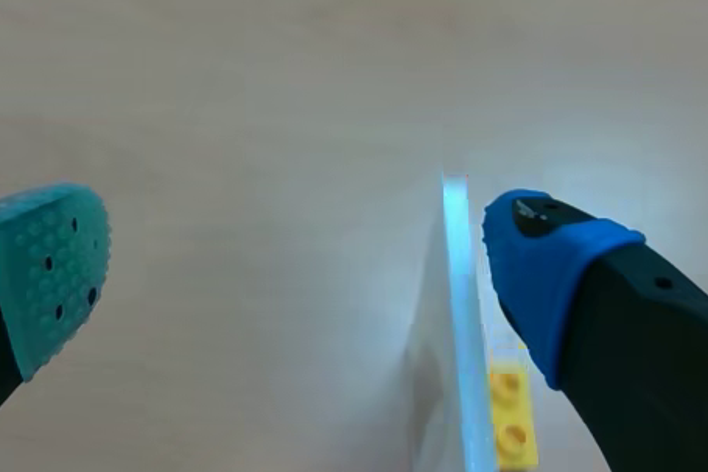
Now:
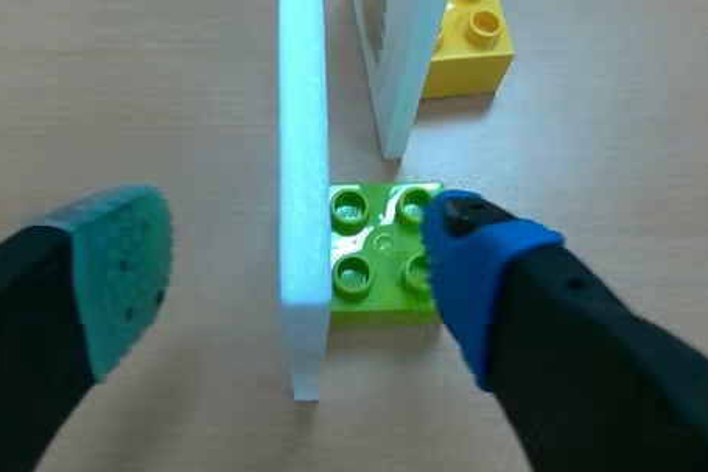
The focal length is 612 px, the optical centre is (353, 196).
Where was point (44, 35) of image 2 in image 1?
[143, 349]
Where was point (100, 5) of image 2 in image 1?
[191, 324]
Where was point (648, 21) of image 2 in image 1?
hidden
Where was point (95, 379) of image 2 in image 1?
on the gripper
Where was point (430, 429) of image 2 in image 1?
out of view
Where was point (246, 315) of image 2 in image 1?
out of view
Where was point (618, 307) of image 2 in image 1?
on the gripper
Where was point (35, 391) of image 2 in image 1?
on the gripper
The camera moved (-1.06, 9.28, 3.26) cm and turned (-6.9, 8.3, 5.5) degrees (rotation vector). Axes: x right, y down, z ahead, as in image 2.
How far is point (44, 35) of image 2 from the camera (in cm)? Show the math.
In image 1: (143, 349)
Lens distortion: small
Corrected for the turn = (143, 349) rotated by (6.9, -8.3, -5.5) degrees = (58, 304)
Shift in y = 304 - 35 = 269 px
Pixels from centre = 304 - 196 = 108 px
Depth = (focal length · move down - pixels from centre · move ahead) / shift = (612 · 9.28 - 108 · 3.26) / 269 = (5679.36 - 352.08) / 269 = 5327.28 / 269 = 19.8 cm
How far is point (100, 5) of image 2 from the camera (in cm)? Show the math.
In image 1: (191, 324)
Lens distortion: small
Corrected for the turn = (191, 324) rotated by (6.9, -8.3, -5.5) degrees = (106, 273)
Shift in y = 273 - 5 = 268 px
Pixels from centre = 273 - 196 = 77 px
Depth = (focal length · move down - pixels from centre · move ahead) / shift = (612 · 9.28 - 77 · 3.26) / 268 = (5679.36 - 251.02) / 268 = 5428.34 / 268 = 20.3 cm
